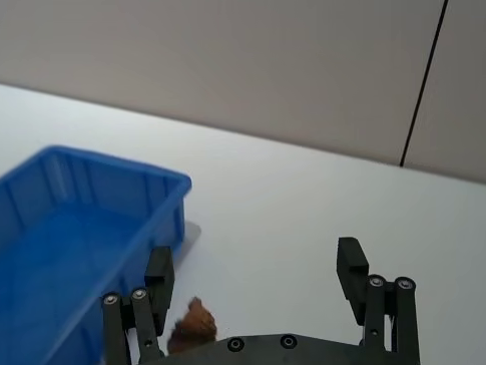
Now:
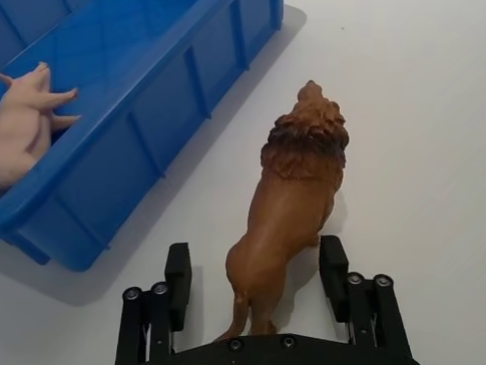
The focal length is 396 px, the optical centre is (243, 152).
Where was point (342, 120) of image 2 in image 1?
[212, 321]
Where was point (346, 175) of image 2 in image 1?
hidden
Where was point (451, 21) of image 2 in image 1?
[294, 230]
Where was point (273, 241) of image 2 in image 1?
out of view
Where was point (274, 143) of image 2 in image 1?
[174, 339]
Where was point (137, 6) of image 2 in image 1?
[78, 224]
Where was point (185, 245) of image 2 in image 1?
out of view
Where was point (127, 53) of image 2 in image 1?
[70, 264]
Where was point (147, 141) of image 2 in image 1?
[92, 341]
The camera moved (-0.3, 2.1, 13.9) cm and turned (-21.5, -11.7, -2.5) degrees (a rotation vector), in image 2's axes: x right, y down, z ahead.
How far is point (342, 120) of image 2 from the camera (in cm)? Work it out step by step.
In image 1: (212, 321)
Lens distortion: small
With the camera's turn undone = (212, 321) rotated by (21.5, 11.7, 2.5) degrees = (290, 163)
Disparity in x = 290 − 342 = -52 px
Pixels from centre = 290 − 243 = 47 px
Depth = (focal length × move right − pixels from centre × move ahead) / disparity = (396 × (-0.3) − 47 × 13.9) / (-52) = (-118.8 − 653.3) / (-52) = -772.1 / (-52) = 14.8 cm
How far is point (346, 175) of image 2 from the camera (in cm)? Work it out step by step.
In image 1: hidden, so can't triangulate
Depth by eye ≈ 21.0 cm
